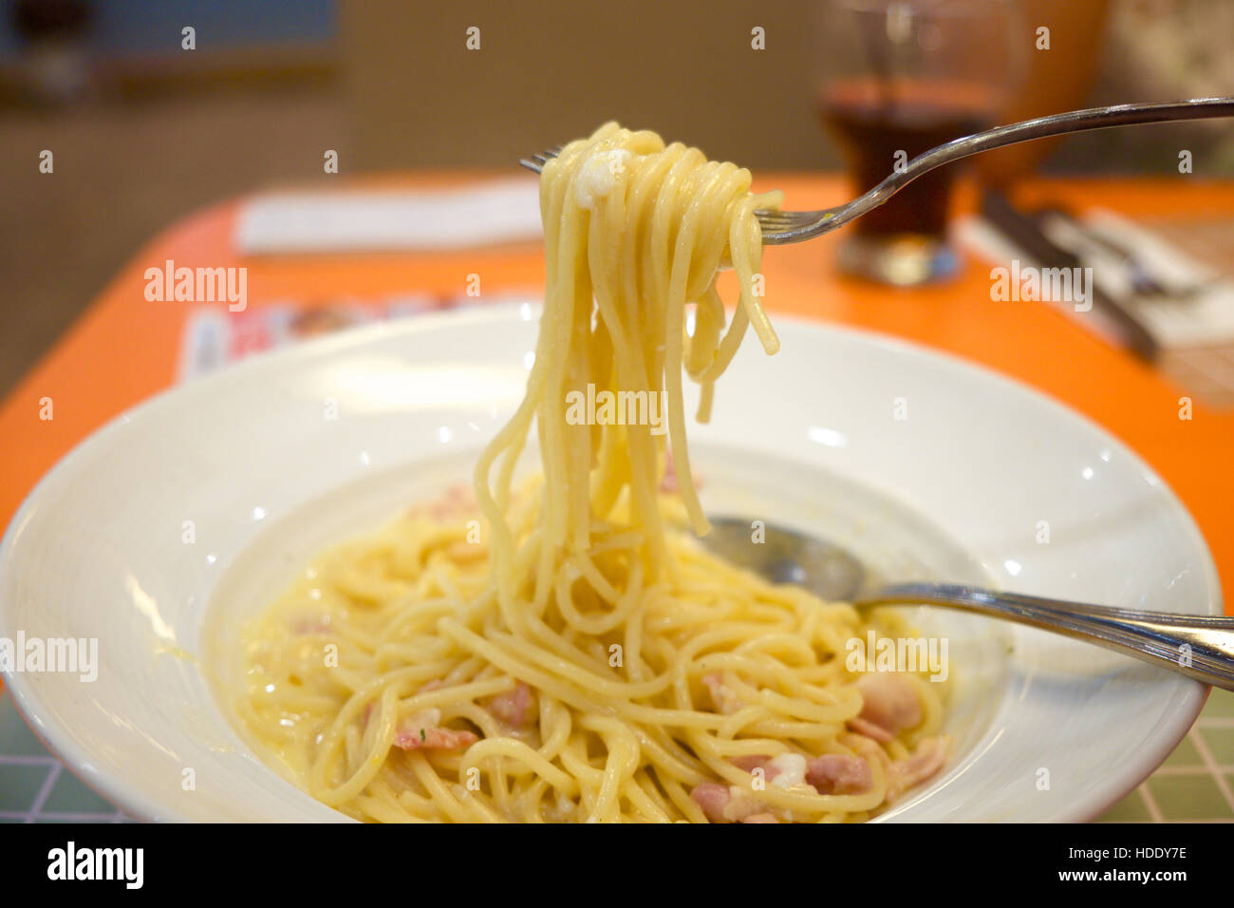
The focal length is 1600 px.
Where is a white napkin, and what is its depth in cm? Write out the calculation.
Position in the image: (389, 220)
Endpoints: (235, 227), (537, 210)
Size in the image = √((537 - 235)² + (227 - 210)²) = 302 px
Physical size ≈ 12.0 cm
Distance from the camera = focal length × physical size / size in the image = 1600 × 12.0 / 302 = 63.6 cm
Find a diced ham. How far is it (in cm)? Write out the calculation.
Position in the image: (430, 734)
Endpoints: (396, 731), (477, 738)
Size in the image = √((477 - 396)² + (738 - 731)²) = 81 px
Physical size ≈ 1.8 cm
Distance from the camera = focal length × physical size / size in the image = 1600 × 1.8 / 81 = 35.6 cm
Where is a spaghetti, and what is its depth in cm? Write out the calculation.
Position in the image: (591, 578)
Endpoints: (522, 821), (700, 153)
Size in the image = √((700 - 522)² + (821 - 153)²) = 691 px
Physical size ≈ 16.0 cm
Distance from the camera = focal length × physical size / size in the image = 1600 × 16.0 / 691 = 37.0 cm
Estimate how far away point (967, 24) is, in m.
0.551
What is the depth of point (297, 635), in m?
0.392
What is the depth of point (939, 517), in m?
0.411
